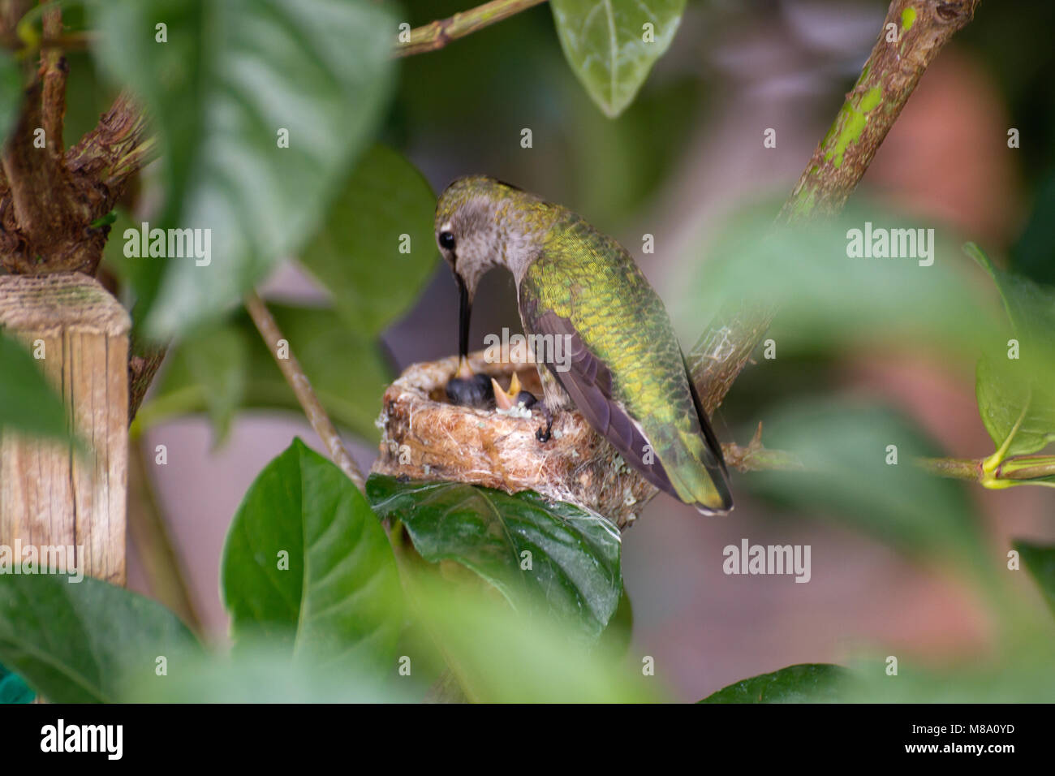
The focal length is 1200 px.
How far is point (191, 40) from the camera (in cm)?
24.1
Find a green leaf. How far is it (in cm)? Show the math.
Position in the image: (270, 682)
Endpoints: (135, 687), (410, 684)
Apparent size = √((410 - 135)² + (687 - 684)²) = 275 px
True size ≈ 5.3 cm
Distance = focal length · true size / apparent size = 1200 · 5.3 / 275 = 23.1 cm
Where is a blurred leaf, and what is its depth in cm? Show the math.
Position in the image: (834, 285)
Endpoints: (686, 260), (983, 308)
Apparent size = √((983 - 686)² + (308 - 260)²) = 301 px
True size ≈ 5.2 cm
Distance = focal length · true size / apparent size = 1200 · 5.2 / 301 = 20.7 cm
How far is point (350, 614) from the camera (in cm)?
31.5
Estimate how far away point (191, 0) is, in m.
0.244
